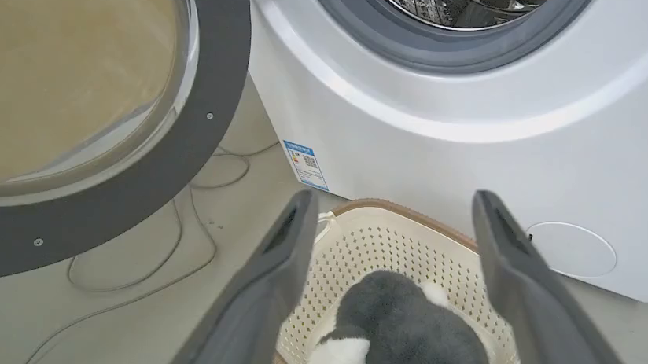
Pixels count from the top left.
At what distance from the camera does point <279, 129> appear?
Its depth is about 68.3 cm.
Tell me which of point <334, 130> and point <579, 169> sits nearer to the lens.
Point <579, 169>.
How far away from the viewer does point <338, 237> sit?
54.6 cm.
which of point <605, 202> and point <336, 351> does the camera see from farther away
Point <336, 351> is further away.
